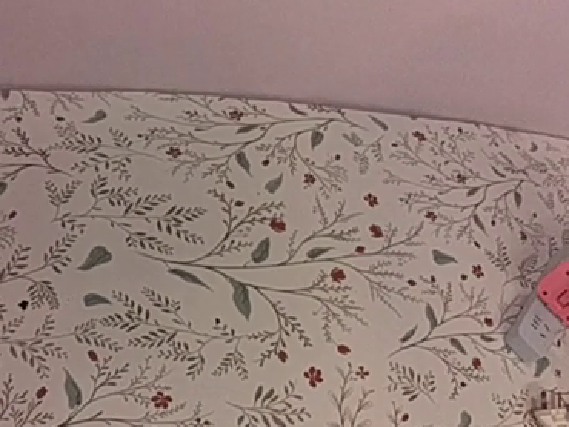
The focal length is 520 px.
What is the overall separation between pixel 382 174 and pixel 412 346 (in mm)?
205

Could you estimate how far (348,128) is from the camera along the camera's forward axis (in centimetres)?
61.5

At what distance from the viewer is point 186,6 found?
0.48 m

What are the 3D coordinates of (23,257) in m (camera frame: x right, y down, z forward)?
(-0.220, 0.036, 0.405)

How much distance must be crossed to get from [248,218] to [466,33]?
0.34 m

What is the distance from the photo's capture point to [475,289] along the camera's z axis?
533 millimetres

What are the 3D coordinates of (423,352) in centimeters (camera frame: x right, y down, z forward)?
(13.2, 13.0, 47.0)

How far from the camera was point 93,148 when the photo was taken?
491 mm

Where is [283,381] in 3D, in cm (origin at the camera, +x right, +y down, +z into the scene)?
(0.0, 13.8, 41.5)

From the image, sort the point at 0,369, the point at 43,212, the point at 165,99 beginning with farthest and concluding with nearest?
the point at 165,99
the point at 43,212
the point at 0,369

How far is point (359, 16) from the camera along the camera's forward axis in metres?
0.53

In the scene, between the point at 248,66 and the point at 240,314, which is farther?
the point at 248,66

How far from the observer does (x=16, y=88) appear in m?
0.51

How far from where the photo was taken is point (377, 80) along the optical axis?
610 mm

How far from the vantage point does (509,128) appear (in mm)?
734

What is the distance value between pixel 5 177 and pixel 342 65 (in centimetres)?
37.9

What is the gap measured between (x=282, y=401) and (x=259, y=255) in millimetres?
136

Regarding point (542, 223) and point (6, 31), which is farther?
point (542, 223)

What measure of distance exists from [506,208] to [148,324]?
45.8cm

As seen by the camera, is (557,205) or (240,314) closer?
(240,314)

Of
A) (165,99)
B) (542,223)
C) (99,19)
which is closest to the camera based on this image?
(99,19)

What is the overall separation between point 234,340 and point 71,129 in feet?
0.88

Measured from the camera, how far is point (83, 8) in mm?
450
